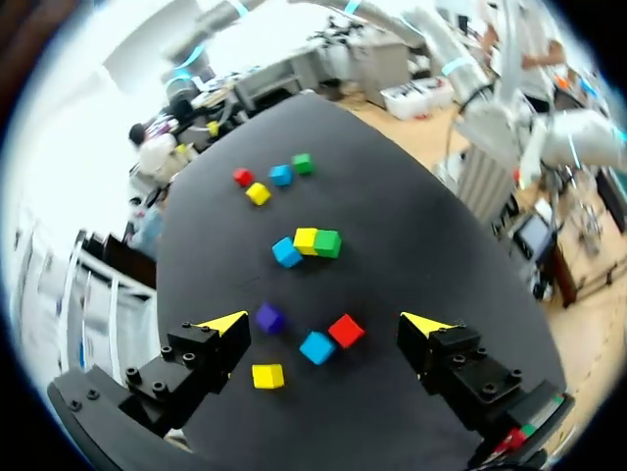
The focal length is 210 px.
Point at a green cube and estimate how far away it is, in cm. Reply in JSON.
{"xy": [327, 244], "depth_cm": 28.4}
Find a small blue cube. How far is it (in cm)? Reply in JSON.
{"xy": [316, 347], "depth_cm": 22.2}
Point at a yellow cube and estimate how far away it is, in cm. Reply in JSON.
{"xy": [266, 375], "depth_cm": 21.8}
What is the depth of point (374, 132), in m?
0.422
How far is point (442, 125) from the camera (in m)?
1.431
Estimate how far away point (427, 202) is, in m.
0.300
